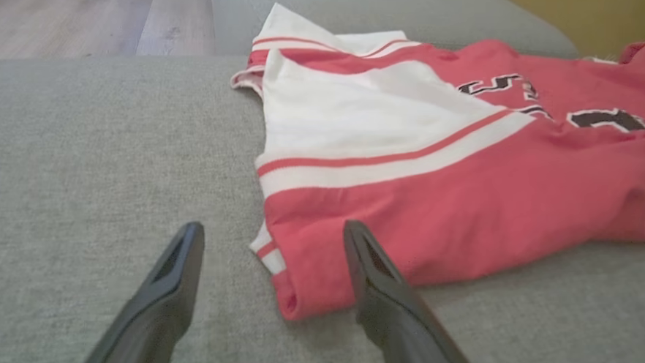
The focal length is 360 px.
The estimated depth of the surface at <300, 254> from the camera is 113 mm.
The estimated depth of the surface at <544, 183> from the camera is 157 mm.
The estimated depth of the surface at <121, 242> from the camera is 116 mm.
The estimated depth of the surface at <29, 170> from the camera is 135 mm.
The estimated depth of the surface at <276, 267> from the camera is 115 mm.
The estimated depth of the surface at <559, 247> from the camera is 142 mm.
